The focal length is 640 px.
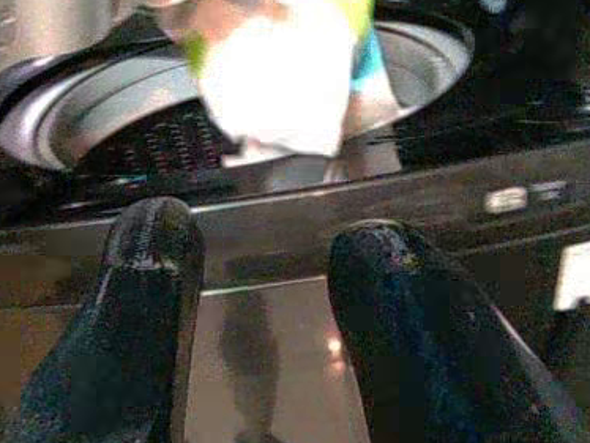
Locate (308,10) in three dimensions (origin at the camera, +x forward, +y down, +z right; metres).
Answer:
(0.357, -0.119, 0.007)

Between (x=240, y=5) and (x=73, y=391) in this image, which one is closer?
(x=73, y=391)

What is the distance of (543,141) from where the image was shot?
0.325 m

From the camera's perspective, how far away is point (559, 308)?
36.8cm

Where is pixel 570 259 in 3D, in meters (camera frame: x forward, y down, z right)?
(0.349, 0.019, 0.140)

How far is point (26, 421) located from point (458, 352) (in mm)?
44

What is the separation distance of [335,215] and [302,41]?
0.109 meters

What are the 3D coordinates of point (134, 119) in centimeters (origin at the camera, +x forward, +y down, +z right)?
(77.5, -12.8, -20.1)

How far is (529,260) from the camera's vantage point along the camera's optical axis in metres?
0.344

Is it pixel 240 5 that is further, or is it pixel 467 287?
pixel 240 5

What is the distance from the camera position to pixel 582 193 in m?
0.329

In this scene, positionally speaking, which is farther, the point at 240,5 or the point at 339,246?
the point at 240,5

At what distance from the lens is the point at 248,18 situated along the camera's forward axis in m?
0.355

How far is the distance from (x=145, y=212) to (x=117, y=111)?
71.7 centimetres

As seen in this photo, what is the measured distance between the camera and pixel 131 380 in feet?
0.204

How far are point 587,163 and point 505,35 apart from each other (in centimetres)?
18.2

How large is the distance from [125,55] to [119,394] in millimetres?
742

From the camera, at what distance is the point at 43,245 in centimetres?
31.4

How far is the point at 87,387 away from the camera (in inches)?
2.40

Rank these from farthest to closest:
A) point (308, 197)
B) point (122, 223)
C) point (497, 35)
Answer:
point (497, 35) → point (308, 197) → point (122, 223)

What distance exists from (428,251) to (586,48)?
1.155 feet

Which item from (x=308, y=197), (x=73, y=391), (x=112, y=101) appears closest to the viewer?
(x=73, y=391)

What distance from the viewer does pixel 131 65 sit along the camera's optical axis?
0.749 m
